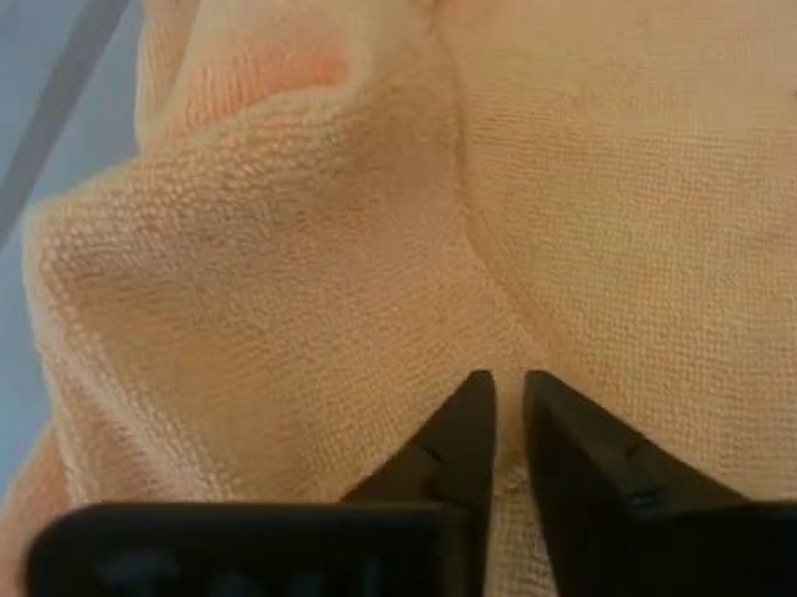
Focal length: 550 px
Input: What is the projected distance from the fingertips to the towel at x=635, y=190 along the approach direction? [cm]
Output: Roughly 4.4 centimetres.
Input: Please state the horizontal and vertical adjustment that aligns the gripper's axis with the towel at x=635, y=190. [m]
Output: 0.035 metres right / 0.032 metres up.
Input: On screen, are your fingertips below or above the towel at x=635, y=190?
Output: Below.
